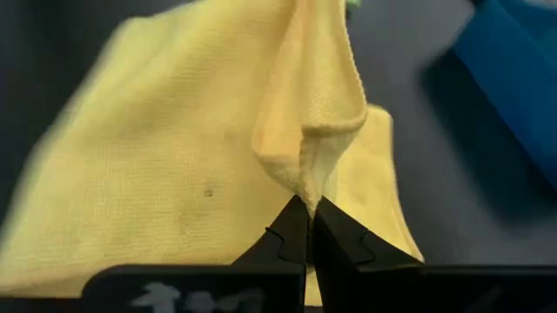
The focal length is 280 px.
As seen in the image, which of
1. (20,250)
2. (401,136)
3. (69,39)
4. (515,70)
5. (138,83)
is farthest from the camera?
(515,70)

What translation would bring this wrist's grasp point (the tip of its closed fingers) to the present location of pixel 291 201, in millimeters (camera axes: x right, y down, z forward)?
(-7, -3, -12)

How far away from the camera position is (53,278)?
118 mm

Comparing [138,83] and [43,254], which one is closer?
[43,254]

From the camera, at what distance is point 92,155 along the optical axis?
144 millimetres

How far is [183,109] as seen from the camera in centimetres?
16.2

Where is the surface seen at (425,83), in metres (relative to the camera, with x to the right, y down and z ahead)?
(0.157, -0.082, 0.303)

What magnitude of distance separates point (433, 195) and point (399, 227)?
58 mm

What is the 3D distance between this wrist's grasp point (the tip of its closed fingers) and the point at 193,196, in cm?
6.6

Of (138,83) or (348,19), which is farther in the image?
(348,19)

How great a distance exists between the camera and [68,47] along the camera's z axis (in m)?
0.187

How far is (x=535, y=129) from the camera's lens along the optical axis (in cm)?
29.4

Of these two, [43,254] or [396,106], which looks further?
[396,106]

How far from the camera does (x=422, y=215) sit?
0.212m

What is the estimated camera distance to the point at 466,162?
0.850ft

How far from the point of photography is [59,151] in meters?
0.141

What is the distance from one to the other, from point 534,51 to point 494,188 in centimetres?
15.7

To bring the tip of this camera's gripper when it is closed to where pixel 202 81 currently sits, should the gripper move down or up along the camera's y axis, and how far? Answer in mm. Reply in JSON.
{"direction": "up", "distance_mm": 64}

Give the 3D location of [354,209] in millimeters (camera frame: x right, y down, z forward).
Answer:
(48, 34, 183)

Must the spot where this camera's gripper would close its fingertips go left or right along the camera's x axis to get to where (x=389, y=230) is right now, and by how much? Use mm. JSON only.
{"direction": "right", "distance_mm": 62}

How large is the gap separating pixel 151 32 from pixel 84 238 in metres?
0.136

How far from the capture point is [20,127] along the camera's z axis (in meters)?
0.152

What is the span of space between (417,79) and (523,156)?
0.452ft

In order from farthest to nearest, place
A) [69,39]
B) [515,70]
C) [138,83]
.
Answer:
[515,70] → [69,39] → [138,83]

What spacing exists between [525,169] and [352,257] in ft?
1.058

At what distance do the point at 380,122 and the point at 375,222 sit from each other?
3.61 inches

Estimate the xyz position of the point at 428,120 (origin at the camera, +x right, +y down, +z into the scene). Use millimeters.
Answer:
(144, -37, 272)
